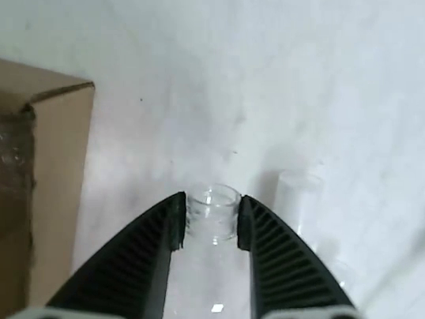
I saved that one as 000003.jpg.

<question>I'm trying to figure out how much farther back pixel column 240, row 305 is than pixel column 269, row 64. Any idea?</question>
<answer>1.0 inches</answer>
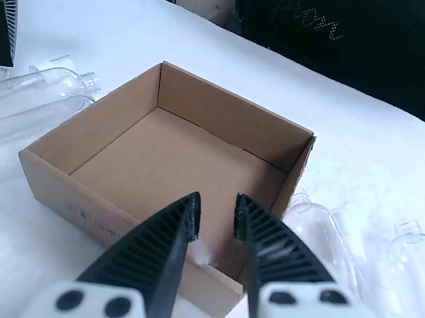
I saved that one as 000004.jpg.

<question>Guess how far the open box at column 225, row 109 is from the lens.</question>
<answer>10.5 inches</answer>
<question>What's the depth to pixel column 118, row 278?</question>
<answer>3.3 inches</answer>
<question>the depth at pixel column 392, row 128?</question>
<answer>15.2 inches</answer>
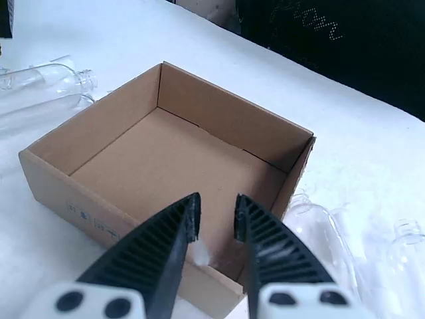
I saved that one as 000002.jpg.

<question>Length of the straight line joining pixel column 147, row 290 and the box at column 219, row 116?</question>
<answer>8.2 inches</answer>
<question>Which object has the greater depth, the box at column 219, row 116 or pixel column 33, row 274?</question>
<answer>the box at column 219, row 116</answer>
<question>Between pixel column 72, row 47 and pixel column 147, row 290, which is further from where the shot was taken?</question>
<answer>pixel column 72, row 47</answer>
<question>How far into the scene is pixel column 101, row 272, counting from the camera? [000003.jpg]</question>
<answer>3.8 inches</answer>
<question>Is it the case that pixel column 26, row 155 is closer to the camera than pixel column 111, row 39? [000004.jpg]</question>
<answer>yes</answer>
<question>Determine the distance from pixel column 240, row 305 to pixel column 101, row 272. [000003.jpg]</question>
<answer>3.8 inches</answer>
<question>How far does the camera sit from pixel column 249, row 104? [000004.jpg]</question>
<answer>9.9 inches</answer>
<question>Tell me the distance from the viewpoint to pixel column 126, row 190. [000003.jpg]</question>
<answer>6.3 inches</answer>
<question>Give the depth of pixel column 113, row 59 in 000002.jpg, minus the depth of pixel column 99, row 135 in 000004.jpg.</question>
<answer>4.2 inches</answer>
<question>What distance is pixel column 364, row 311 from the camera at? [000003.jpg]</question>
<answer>6.8 inches</answer>
